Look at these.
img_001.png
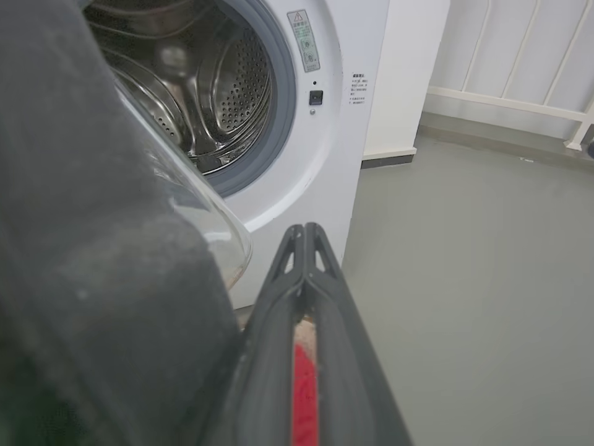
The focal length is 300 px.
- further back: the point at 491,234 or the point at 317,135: The point at 491,234
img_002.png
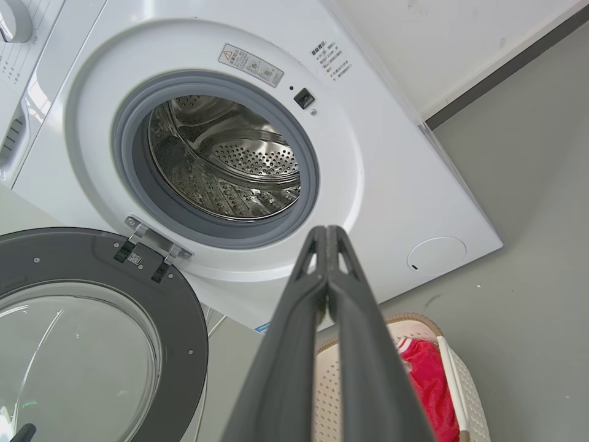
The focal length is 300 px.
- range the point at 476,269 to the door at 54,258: 0.771 m
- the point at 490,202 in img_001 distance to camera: 1.147 m
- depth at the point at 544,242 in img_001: 0.967 m
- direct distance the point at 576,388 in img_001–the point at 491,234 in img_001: 0.511 m
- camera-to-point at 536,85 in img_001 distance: 1.544 m
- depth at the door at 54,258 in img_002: 0.518 m
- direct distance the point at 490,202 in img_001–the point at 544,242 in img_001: 0.242 m
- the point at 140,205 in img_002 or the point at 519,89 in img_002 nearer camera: The point at 140,205 in img_002
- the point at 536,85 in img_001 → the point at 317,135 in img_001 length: 1.744 m
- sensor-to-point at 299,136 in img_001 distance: 0.509 m
